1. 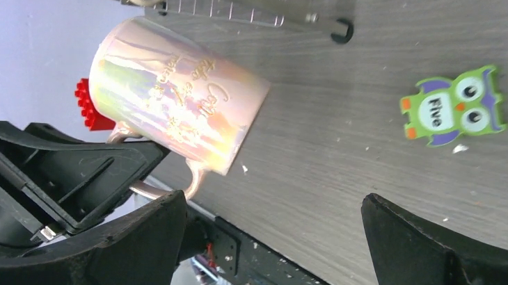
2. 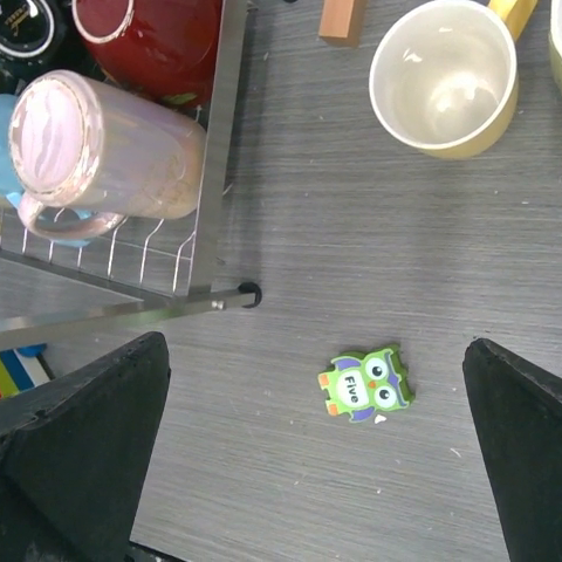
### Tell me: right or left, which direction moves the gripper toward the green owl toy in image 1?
Right.

